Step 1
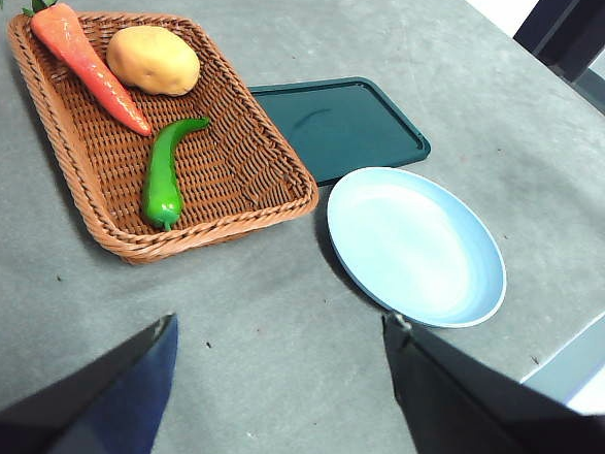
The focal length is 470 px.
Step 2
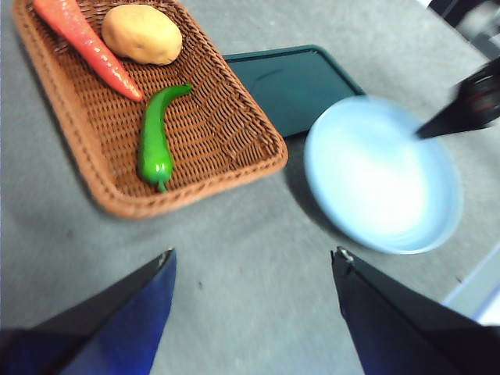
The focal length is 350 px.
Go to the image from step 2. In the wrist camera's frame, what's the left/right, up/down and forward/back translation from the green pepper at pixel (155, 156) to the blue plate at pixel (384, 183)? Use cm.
right: 25.8, down: 2.5, forward: 11.3
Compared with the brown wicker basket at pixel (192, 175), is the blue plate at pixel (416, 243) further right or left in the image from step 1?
right
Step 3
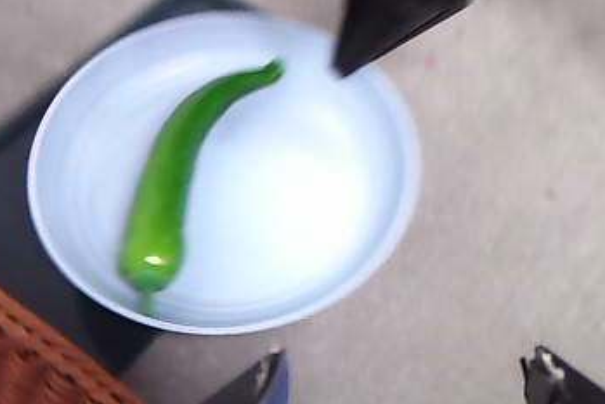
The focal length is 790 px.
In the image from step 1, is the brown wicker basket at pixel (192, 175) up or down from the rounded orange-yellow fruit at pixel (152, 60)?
down
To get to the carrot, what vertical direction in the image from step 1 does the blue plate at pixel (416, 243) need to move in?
up
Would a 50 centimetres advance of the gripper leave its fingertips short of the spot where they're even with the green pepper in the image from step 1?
no
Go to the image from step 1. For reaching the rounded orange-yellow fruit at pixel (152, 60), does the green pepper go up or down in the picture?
up
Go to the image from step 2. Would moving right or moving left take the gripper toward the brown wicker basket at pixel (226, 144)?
left
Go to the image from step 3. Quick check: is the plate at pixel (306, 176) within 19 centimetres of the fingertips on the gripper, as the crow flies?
no
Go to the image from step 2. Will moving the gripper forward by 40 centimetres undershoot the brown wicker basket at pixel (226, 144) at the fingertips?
no
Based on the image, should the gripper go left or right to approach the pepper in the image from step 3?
left
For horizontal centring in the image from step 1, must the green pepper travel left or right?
right
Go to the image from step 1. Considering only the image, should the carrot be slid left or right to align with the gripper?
right
